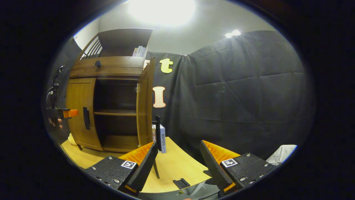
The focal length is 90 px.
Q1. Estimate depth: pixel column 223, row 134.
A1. It's about 57.7 centimeters away.

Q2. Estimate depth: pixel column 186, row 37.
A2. It's about 144.6 centimeters away.

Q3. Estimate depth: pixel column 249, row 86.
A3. It's about 45.5 centimeters away.

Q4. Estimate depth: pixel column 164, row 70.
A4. It's about 119.9 centimeters away.

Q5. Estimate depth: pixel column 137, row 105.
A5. It's about 41.9 centimeters away.

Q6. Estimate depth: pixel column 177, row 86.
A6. It's about 121.0 centimeters away.

